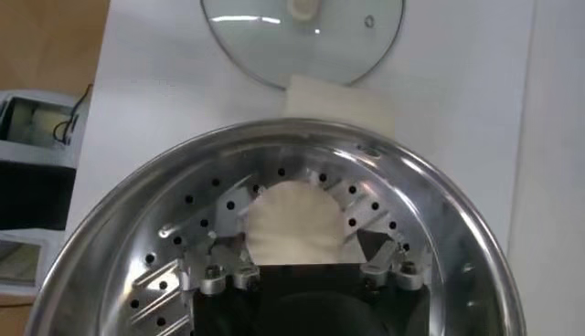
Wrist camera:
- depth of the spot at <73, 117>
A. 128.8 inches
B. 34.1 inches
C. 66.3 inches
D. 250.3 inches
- B
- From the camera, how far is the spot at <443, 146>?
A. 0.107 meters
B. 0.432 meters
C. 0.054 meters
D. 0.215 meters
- B
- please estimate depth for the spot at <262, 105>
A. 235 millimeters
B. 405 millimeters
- B
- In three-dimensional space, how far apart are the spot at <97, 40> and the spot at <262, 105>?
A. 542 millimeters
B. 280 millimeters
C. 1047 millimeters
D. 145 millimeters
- C
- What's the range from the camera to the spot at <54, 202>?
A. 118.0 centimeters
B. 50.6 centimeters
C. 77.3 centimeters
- C
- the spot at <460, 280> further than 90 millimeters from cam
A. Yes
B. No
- A
